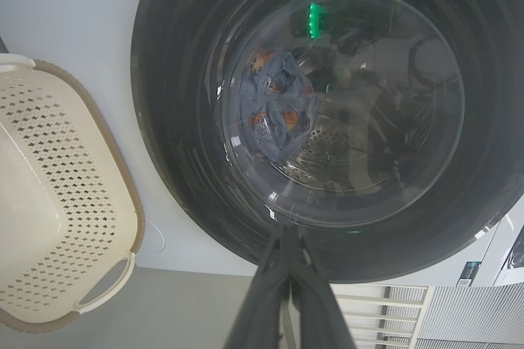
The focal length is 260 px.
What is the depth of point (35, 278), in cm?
34.7
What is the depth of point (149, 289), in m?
0.588
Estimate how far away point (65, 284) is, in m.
0.343
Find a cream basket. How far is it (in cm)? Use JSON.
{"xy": [115, 171], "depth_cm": 38.5}
